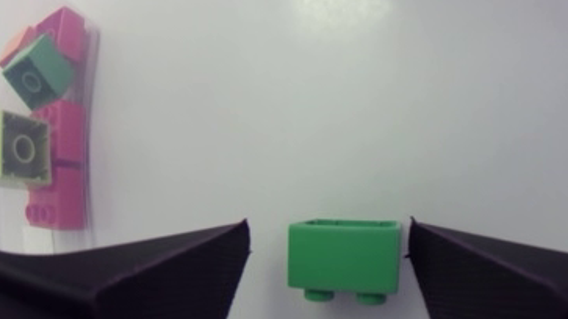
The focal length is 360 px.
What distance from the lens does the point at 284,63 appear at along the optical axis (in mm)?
143

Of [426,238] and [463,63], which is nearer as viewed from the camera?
[426,238]

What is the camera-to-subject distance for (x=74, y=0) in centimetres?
20.5

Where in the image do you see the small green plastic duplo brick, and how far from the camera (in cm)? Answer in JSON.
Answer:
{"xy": [343, 258], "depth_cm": 9.5}

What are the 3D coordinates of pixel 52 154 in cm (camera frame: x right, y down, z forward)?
(-11.3, -0.1, 14.6)

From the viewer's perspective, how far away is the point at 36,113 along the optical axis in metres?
0.14

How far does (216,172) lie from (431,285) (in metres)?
0.10

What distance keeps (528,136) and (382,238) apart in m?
0.07

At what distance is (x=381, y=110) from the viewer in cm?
12.8

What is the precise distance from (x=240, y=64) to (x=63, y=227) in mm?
117

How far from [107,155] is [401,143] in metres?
0.14

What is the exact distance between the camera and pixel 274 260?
5.30 inches

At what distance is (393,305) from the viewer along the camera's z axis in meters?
0.12

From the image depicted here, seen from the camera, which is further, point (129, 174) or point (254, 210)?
point (129, 174)

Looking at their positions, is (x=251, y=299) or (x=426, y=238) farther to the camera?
(x=251, y=299)

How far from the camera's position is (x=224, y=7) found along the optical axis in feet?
0.52

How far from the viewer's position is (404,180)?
12.2 centimetres

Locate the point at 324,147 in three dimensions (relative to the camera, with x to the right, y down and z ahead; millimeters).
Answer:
(15, -4, 133)
